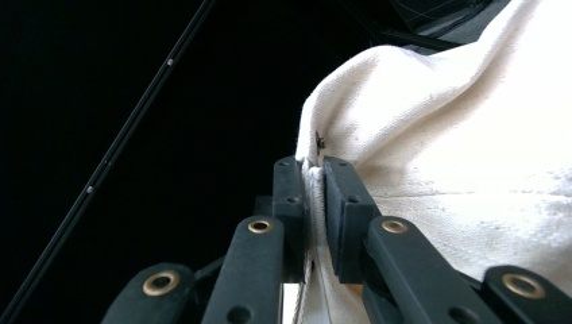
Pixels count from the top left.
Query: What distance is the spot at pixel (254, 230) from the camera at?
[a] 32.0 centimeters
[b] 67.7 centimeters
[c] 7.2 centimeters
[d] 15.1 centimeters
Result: c
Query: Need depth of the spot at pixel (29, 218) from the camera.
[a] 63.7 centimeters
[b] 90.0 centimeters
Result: b
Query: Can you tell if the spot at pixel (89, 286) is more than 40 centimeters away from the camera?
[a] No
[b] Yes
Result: b
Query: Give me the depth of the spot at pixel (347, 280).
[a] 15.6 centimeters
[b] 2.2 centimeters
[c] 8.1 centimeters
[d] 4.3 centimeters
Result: c
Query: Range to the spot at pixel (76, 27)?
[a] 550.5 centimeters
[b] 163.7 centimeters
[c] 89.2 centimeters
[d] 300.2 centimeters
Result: c
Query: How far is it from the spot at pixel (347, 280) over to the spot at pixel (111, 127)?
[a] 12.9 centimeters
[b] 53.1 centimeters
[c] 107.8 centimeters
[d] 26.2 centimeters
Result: c
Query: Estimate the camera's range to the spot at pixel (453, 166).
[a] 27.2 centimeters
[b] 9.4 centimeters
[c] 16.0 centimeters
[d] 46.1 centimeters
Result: c
